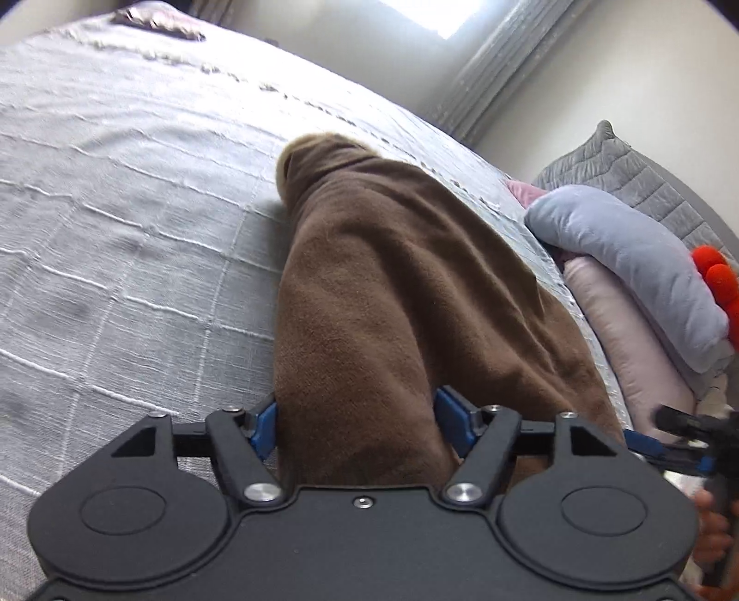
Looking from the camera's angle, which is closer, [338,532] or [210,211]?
[338,532]

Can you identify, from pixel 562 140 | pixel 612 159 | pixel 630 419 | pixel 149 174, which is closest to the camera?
pixel 149 174

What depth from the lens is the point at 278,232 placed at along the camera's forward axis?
0.306 metres

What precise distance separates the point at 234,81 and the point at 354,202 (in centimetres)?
58.4

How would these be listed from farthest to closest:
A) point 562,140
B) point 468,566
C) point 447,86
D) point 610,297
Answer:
point 447,86 → point 562,140 → point 610,297 → point 468,566

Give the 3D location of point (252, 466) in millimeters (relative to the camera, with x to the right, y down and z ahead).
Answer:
(-24, 35, 70)

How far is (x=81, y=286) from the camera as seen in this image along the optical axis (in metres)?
0.168

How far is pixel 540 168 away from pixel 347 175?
2045mm

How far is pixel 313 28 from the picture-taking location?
5.307ft

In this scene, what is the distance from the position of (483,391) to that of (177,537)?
15.4 cm

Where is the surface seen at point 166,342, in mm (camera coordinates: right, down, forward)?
(-118, 18, 186)

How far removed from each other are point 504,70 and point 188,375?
2.581 meters

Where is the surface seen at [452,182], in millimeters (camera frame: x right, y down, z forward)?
(237, -334, 814)

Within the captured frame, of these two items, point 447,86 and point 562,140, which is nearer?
point 562,140

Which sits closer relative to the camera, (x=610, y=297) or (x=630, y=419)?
(x=630, y=419)

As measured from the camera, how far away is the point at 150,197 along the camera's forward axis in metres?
0.246

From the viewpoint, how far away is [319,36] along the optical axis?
167.1cm

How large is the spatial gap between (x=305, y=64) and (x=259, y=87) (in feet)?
1.861

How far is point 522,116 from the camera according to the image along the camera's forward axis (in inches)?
75.93

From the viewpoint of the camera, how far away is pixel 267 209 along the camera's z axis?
0.320m

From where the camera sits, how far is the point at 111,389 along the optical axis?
14.9 cm

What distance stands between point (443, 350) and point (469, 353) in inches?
0.55

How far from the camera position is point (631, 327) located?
66.8 centimetres
